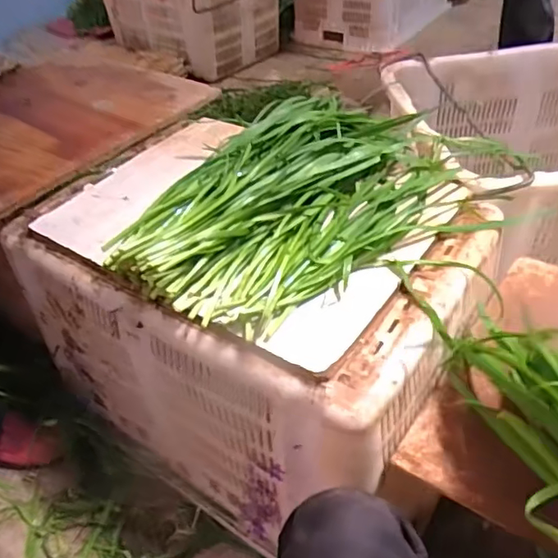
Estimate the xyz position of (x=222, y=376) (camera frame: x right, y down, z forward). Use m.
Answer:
(-0.058, 0.101, 0.562)

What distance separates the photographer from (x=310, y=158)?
2.278 ft

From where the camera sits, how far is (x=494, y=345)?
1.796 feet

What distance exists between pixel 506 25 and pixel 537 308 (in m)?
1.114

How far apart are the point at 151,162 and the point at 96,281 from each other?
0.912 feet

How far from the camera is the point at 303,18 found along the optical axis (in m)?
2.294

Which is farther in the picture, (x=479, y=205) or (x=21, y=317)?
(x=21, y=317)

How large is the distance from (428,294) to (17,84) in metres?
1.030

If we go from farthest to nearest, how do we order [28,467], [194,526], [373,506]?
1. [28,467]
2. [194,526]
3. [373,506]

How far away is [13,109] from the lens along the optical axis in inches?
42.29

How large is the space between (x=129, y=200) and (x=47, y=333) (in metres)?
0.276

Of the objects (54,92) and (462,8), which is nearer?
(54,92)

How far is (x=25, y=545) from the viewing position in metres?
0.809

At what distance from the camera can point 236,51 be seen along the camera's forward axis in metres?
2.132

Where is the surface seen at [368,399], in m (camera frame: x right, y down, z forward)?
(0.082, 0.111, 0.500)

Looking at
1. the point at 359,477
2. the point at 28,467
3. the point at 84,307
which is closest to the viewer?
the point at 359,477

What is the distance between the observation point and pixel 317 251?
1.925 feet

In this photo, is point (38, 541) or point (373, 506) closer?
point (373, 506)

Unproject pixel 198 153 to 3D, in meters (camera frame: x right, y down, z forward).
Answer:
(-0.131, -0.204, 0.873)

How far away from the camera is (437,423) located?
57.4 centimetres

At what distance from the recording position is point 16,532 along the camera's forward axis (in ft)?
2.706

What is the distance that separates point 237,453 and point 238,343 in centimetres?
17.3

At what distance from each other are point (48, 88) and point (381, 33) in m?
1.486
